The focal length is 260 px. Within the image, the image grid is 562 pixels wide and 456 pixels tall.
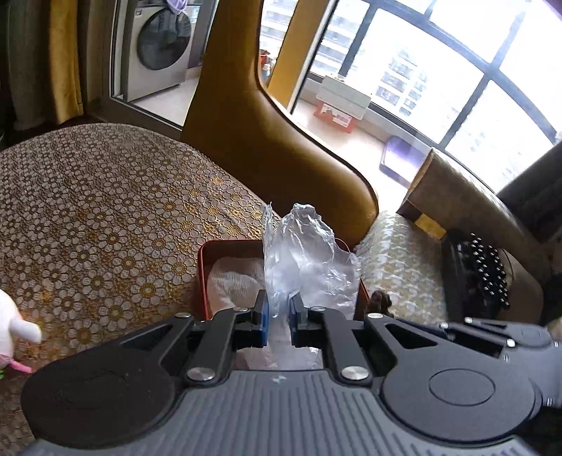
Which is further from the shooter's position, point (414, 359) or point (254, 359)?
point (254, 359)

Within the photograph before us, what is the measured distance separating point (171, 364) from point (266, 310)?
56 millimetres

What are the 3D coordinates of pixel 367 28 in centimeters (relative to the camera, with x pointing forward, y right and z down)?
(154.9, 72.3, -165.4)

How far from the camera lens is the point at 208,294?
0.245 m

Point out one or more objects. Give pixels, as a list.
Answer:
- crumpled clear plastic bag (306,260)
- white mesh cloth (234,279)
- lace-covered round table (98,218)
- red box (204,274)
- plush toy (14,326)

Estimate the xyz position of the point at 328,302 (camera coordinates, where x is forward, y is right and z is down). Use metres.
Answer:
(0.144, 0.029, 0.040)

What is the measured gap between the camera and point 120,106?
43.47 inches

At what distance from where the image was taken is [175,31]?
1254 mm

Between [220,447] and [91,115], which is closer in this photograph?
[220,447]

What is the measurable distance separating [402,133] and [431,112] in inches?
13.44

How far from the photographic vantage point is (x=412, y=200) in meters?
0.572

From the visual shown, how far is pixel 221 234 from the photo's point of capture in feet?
1.135

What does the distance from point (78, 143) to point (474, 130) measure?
99.83 inches

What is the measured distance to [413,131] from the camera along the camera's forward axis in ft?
6.359

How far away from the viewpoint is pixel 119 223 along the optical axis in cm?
30.5

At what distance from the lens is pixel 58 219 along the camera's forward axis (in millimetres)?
273

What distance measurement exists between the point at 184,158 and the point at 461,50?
2.237 meters

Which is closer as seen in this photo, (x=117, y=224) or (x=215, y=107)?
(x=117, y=224)
